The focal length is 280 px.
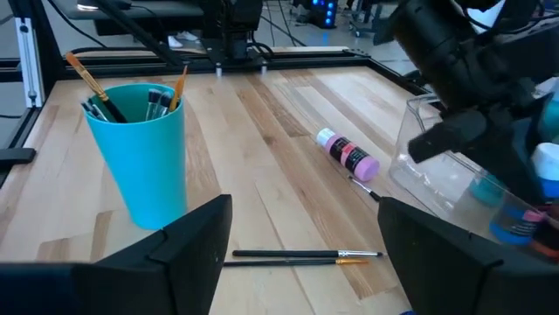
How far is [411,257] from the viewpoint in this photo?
0.277 feet

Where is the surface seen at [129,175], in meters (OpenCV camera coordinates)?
(-0.129, 0.015, 0.244)

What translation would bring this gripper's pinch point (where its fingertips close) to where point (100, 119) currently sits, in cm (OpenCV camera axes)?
(-15.6, -5.0, 12.1)

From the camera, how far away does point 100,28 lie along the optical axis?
74.5cm

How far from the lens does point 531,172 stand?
235 mm

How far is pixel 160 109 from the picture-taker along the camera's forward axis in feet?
0.839

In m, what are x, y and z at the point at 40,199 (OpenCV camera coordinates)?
(-0.261, 0.044, 0.308)

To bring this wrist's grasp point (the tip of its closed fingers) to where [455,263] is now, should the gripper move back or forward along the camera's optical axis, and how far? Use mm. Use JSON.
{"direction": "back", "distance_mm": 42}

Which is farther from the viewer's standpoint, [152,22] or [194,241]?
[152,22]

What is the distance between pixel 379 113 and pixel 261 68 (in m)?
0.290

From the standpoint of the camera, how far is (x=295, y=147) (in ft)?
1.429

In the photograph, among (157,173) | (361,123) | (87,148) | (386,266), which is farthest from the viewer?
(361,123)

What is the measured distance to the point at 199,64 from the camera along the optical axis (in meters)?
0.622

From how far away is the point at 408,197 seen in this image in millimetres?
370

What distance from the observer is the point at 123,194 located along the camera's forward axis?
10.57 inches

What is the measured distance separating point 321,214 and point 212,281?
25.6cm

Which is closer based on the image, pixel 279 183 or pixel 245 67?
pixel 279 183

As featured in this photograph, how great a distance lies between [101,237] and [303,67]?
0.592 meters

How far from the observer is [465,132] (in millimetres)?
213

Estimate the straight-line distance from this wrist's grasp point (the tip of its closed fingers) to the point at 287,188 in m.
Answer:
0.253

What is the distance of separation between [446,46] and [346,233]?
0.205m

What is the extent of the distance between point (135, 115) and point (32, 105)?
32.5cm

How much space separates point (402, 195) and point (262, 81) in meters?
0.391

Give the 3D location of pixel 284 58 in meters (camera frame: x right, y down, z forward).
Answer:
(0.012, -0.259, 0.734)

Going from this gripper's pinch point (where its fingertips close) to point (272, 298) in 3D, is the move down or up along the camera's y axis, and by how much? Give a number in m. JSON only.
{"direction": "down", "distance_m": 0.103}

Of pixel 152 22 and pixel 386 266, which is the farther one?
pixel 152 22

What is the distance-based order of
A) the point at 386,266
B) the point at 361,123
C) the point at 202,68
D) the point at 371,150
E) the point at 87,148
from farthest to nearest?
the point at 202,68, the point at 361,123, the point at 371,150, the point at 87,148, the point at 386,266
